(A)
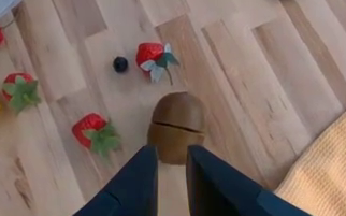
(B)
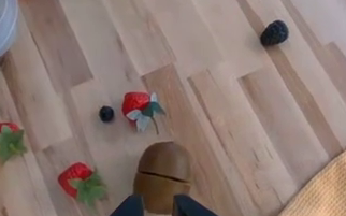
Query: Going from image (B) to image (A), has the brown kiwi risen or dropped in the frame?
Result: Risen.
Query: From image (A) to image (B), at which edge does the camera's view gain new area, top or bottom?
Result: Top.
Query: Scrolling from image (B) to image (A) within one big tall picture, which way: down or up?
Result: Down.
